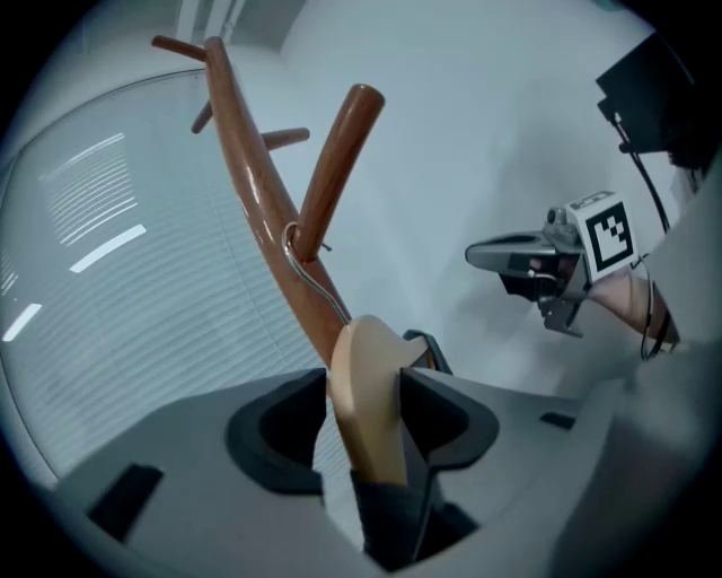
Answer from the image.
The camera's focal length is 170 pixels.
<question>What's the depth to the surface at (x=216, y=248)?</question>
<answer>about 32.6 cm</answer>
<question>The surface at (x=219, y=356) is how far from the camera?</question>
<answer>about 30.4 cm</answer>
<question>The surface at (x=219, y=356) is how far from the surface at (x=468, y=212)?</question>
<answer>about 65.7 cm</answer>
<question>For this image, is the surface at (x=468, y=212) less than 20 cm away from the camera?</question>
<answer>no</answer>
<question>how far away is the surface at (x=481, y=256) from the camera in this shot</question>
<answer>about 18.4 cm</answer>
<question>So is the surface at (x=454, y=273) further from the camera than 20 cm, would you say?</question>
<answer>yes</answer>
